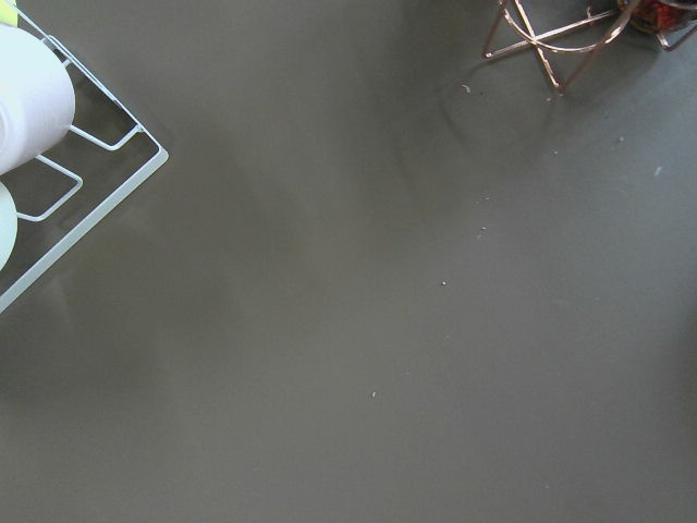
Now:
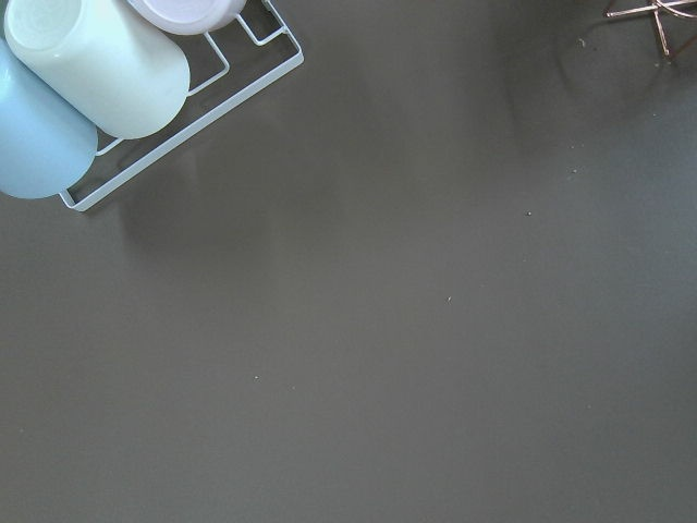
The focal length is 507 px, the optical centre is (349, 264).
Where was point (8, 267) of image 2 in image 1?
out of view
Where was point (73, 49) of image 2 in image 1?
out of view
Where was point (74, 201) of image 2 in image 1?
out of view
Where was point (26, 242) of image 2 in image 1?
out of view
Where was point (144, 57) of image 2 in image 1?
out of view
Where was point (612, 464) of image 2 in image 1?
[513, 505]
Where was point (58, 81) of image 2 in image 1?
out of view
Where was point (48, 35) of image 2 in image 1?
out of view
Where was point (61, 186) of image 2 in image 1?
out of view
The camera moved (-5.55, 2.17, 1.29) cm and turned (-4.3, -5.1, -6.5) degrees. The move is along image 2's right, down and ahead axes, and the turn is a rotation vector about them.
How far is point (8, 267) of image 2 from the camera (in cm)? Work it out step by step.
Match in image 1: out of view, so can't triangulate
Depth: about 42.0 cm
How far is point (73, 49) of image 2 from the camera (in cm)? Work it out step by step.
Match in image 1: out of view, so can't triangulate
Depth: about 26.1 cm
